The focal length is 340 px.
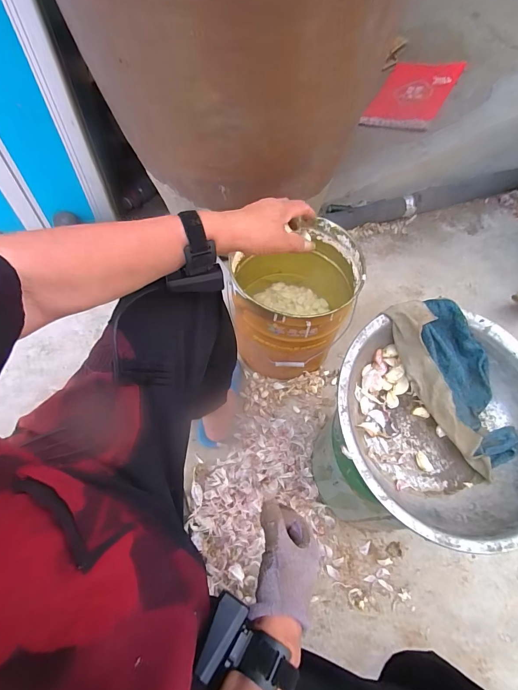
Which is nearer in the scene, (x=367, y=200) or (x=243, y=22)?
(x=243, y=22)

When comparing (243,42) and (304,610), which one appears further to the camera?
(243,42)

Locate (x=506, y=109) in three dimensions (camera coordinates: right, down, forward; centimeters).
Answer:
(98.5, -91.8, 139.8)

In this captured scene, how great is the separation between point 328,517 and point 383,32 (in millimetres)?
996

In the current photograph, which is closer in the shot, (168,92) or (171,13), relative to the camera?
(171,13)

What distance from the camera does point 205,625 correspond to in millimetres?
330

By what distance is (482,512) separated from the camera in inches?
18.90

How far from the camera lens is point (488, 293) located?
49.89 inches

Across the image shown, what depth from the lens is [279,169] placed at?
0.82 meters

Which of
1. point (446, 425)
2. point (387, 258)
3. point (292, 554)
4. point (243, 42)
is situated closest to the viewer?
point (292, 554)

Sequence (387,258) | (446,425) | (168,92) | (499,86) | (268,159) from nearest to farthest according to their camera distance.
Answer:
(446,425), (168,92), (268,159), (387,258), (499,86)

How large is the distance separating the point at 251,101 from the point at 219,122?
0.08m

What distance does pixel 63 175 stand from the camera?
115.0 centimetres

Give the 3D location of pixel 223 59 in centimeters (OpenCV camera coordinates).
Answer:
(-5.9, -48.4, 62.4)

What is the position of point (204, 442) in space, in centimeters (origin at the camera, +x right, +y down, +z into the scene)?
(-14.0, 26.3, 87.9)

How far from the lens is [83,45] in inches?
29.05

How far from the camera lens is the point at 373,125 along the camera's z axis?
1458 millimetres

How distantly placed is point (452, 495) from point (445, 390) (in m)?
0.17

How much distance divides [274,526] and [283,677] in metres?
0.14

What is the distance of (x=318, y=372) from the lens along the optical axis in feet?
3.29

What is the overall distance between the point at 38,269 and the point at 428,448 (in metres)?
0.59

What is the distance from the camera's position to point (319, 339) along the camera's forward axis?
31.28 inches

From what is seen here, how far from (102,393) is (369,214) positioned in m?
1.19
